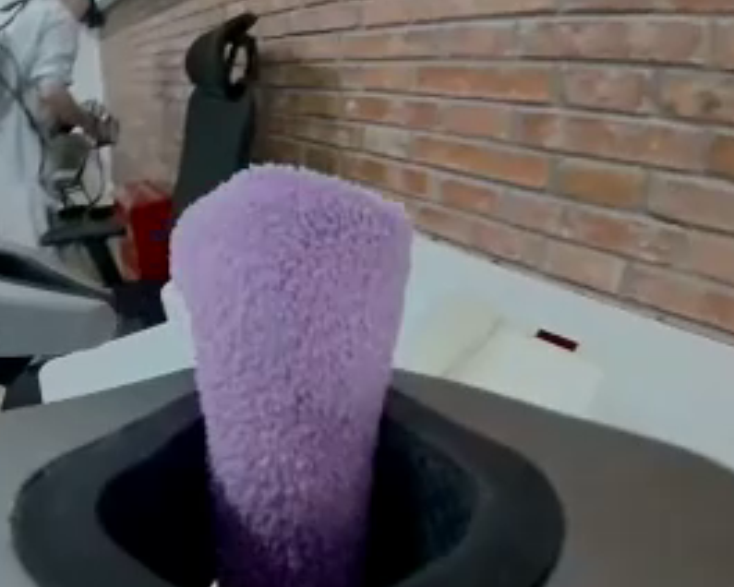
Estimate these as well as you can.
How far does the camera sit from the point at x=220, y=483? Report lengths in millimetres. 75 millimeters.
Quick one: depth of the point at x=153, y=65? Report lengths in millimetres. 1432 millimeters.
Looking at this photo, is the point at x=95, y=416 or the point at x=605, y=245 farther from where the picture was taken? The point at x=605, y=245.
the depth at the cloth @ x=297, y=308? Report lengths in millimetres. 67 millimeters.
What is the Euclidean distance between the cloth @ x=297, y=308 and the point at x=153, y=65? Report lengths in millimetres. 1879 millimeters.
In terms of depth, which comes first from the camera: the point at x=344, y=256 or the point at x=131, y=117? The point at x=344, y=256.
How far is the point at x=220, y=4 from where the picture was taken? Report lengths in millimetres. 938 millimeters.
